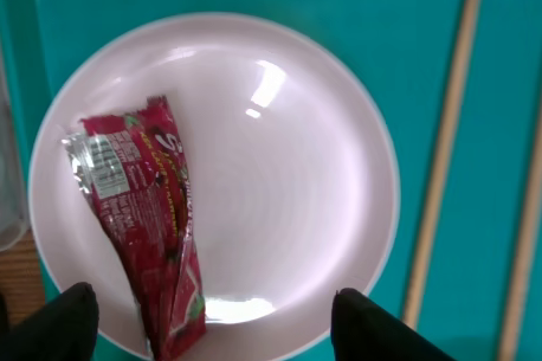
[request] the move, not forward, that aims the claw at the chopstick at <471, 2>? [inches] Answer in a sentence.
[reply] Centering the claw on the chopstick at <471, 2> means moving it 5.4 inches right and 2.4 inches up.
[request] Advance the TCP 3 inches along its approach direction: would it remain short of the chopstick at <471, 2>? Reply YES or NO.
[reply] YES.
